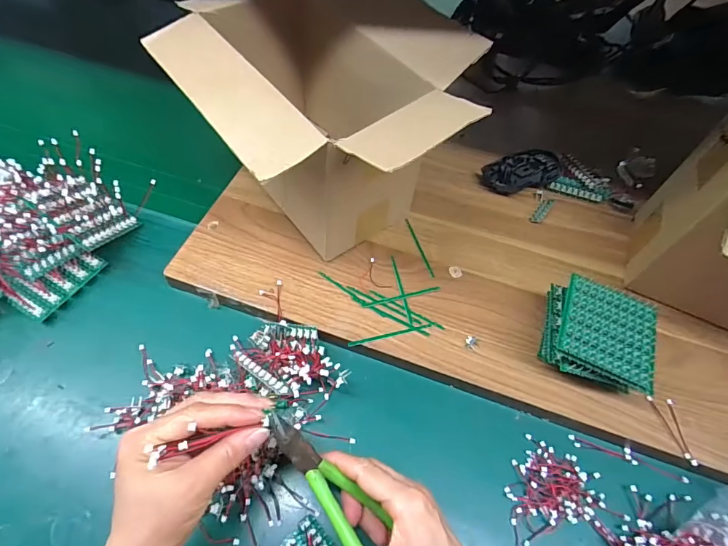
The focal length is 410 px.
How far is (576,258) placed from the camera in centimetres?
47.3

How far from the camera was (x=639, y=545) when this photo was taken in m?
0.34

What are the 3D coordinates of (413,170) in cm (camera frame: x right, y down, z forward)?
(5.3, -11.0, 44.4)

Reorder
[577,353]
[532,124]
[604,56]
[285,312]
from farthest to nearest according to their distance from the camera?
[604,56], [532,124], [285,312], [577,353]

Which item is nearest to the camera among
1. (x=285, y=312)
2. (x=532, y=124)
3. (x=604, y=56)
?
(x=285, y=312)

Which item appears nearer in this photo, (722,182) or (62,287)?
(722,182)

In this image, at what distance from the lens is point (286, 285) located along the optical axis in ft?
1.46

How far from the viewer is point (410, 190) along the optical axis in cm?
47.2

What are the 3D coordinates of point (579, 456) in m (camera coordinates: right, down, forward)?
(0.201, 0.172, 0.386)

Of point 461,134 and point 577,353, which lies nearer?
point 577,353

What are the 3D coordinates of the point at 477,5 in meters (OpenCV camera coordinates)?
(0.202, -0.479, 0.740)

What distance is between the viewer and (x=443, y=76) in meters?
0.38

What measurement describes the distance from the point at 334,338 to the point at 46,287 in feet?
1.02

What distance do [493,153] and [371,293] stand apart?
29.3 cm

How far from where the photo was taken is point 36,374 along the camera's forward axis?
1.330 feet

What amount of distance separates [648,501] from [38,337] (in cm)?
60.6

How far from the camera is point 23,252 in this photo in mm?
429

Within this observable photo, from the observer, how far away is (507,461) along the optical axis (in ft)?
1.26

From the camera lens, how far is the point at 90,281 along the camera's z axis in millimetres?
460

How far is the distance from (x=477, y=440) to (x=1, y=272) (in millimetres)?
501

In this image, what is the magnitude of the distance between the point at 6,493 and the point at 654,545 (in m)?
0.54

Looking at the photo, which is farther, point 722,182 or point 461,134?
point 461,134

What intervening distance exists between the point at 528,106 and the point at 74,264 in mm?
681
